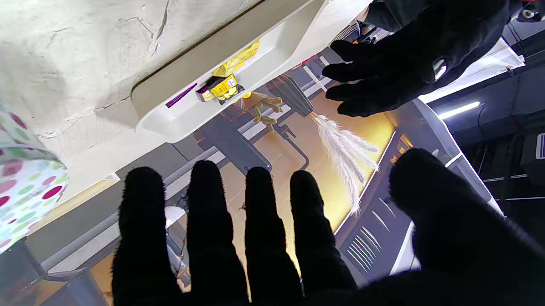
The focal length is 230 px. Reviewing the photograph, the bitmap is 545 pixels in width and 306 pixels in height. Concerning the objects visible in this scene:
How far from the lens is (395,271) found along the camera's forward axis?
683 mm

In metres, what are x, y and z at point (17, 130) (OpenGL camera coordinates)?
(-0.145, 0.013, -0.131)

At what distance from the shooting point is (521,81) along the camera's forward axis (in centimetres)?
323.2

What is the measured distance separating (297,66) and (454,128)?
4.510m

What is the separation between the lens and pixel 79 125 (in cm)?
25.4

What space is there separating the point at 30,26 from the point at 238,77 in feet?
1.104

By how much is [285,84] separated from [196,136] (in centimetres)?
39.9

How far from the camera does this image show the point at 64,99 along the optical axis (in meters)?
0.202

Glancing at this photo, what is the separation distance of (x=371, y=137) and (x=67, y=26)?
939 mm

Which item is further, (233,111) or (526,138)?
(526,138)

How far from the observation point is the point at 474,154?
3.774m

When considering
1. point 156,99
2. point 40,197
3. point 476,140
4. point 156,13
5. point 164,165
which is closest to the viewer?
point 40,197

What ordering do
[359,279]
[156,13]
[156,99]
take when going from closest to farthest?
[156,13], [156,99], [359,279]

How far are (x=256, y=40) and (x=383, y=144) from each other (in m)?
0.813

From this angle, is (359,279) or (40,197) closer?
(40,197)

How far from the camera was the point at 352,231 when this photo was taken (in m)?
0.675

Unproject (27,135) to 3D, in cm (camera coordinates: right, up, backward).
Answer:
(-14.3, 1.0, -13.5)

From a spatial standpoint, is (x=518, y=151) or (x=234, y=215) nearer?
(x=234, y=215)

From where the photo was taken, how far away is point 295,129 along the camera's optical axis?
2.493ft

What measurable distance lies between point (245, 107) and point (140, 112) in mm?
478

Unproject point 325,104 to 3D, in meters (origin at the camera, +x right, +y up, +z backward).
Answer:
(0.219, 0.185, -0.891)

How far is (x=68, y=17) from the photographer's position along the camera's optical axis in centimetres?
14.3

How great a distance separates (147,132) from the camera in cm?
29.7
